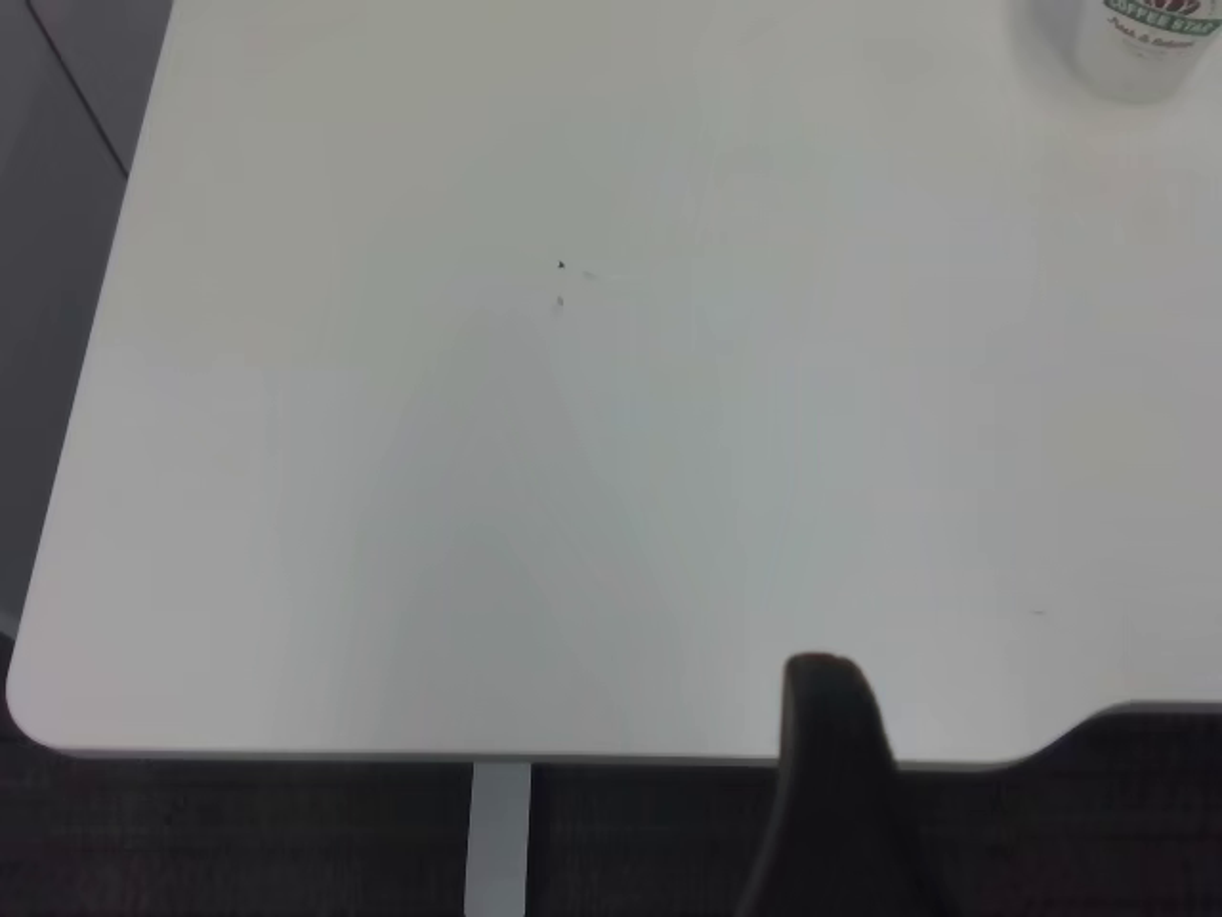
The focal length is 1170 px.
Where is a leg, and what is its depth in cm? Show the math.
Location: (501, 841)
Opposite edges: (468, 838), (527, 840)
Size in pixels = sqrt((527 - 468)^2 + (840 - 838)^2) = 59 px
Actual size: about 6.1 cm
Distance = focal length * actual size / size in pixels = 1170 * 6.1 / 59 = 121.0 cm
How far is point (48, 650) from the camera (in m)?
0.488
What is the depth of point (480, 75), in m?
0.625
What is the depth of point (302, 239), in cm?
57.9
